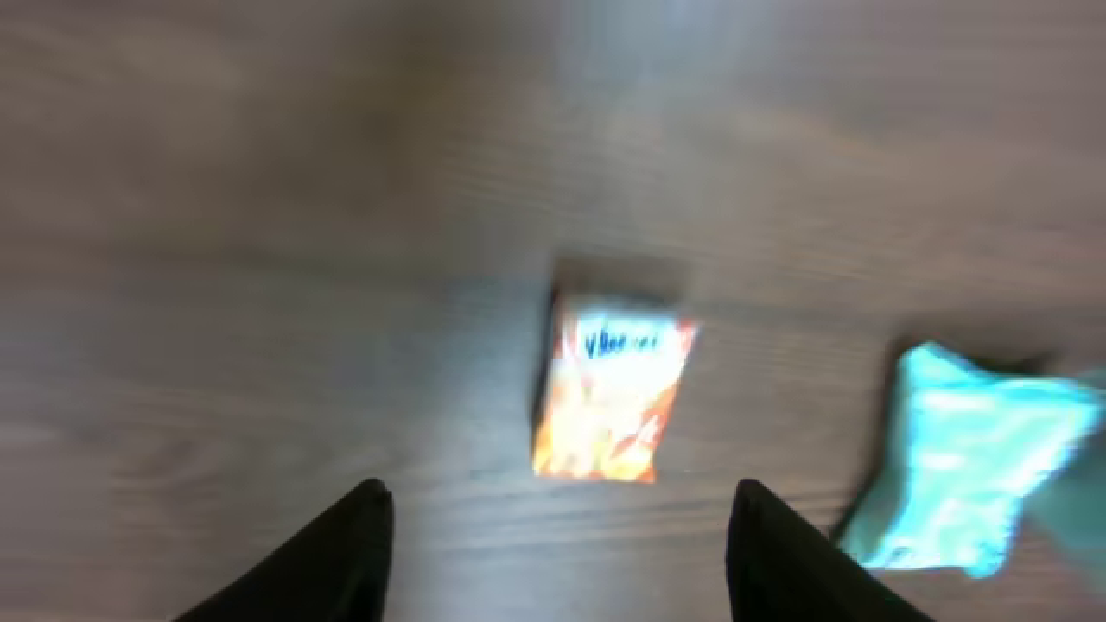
**Does moving the teal packet at x=989, y=429 to the image centre require increasing its x-coordinate?**
no

**Is it wrong to say that the teal packet at x=989, y=429 sits left of the orange packet at x=619, y=348 from the camera's point of view?**
yes

